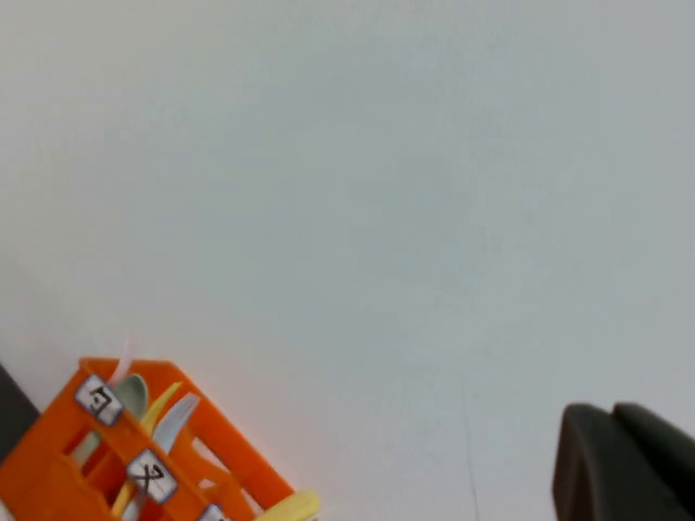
Query: Estimate depth: pixel column 34, row 418. (in centimeters) Reply in plain English.
Result: It's about 58.6cm away.
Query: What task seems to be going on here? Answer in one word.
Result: Sorting
Query: How much further from the lens than the holder at pixel column 109, row 467 is pixel column 24, row 309? (in centimeters) Reply in plain English.
Result: Just about 18.8cm.
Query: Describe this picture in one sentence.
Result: An orange holder with several colourful plastic utensils and white labels sits at the lower left against a plain pale surface, with a dark gripper part showing at the lower right.
Query: What's the depth to pixel column 459, row 448? (in centimeters) Reply in plain English.
Result: The camera is 59.3cm from pixel column 459, row 448.
Query: Report the depth value at pixel column 293, row 62. (in centimeters) Reply in plain English.
Result: Its depth is about 64.3cm.
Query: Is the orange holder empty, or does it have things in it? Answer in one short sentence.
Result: It has several utensils in it.
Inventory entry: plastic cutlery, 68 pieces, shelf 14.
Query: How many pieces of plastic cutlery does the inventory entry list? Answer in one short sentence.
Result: The entry lists 68 pieces.
